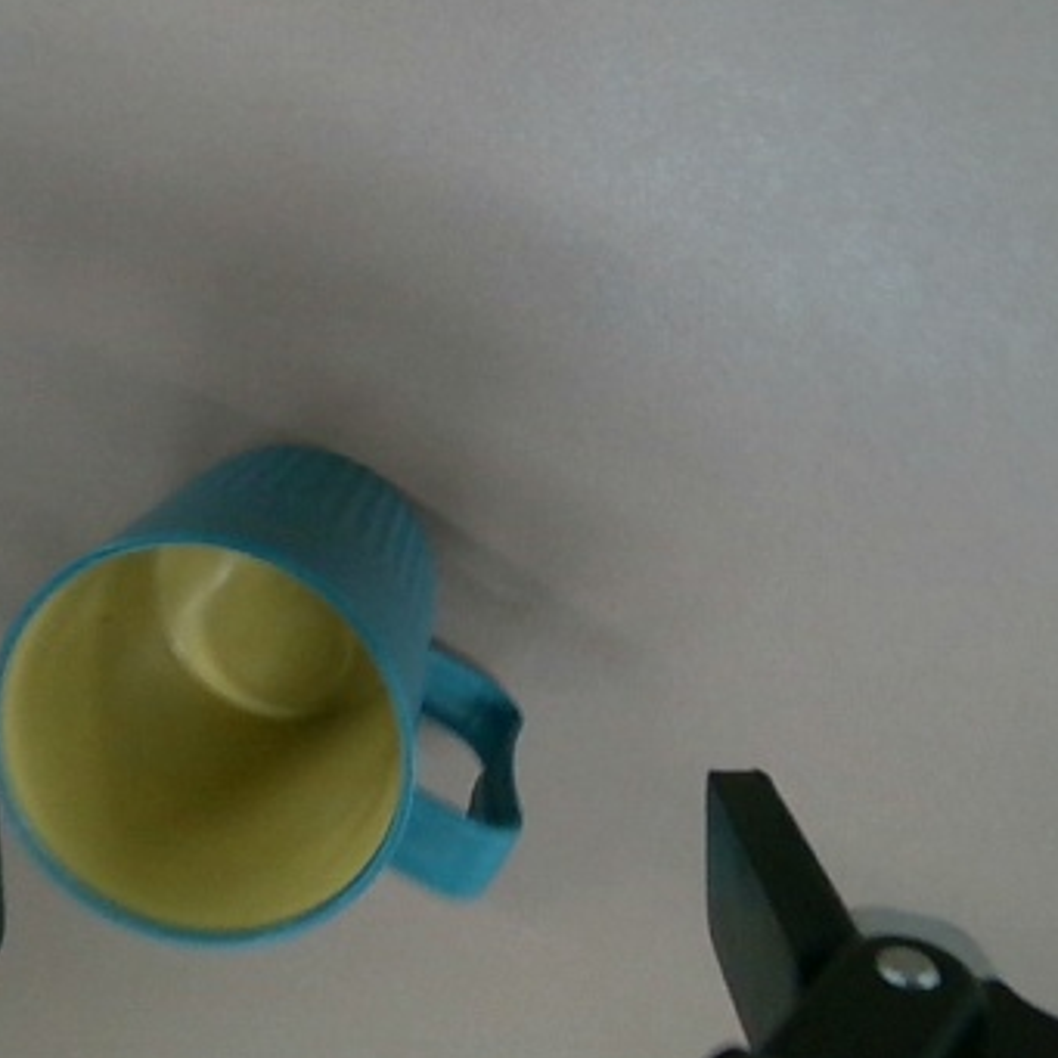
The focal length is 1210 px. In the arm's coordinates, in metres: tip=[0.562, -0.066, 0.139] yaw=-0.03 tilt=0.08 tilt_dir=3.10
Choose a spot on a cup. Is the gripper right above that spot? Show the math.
Cup: pixel (215, 696)
Spot straight below the gripper: (408, 608)
Gap right in the image ~ -0.057 m
Gap up in the image ~ -0.045 m
Image right, in the arm's axes = (cos(yaw), sin(yaw)) = (cos(-0.03), sin(-0.03)) = (1.000, -0.030)
Image up, in the arm's axes = (-sin(yaw), cos(yaw)) = (0.030, 1.000)
Move = gap right * image right + gap up * image up = -0.057 * (1.000, -0.030) + (-0.045) * (0.030, 1.000) = (-0.058, -0.043) m
Goal = tip + move = (0.562, -0.066) + (-0.058, -0.043) = (0.504, -0.109) m
Distance to move = sqrt((-0.058)**2 + (-0.043)**2) = 0.072 m
Lined up (within 0.02 m)? 0.072 >= 0.02, so no
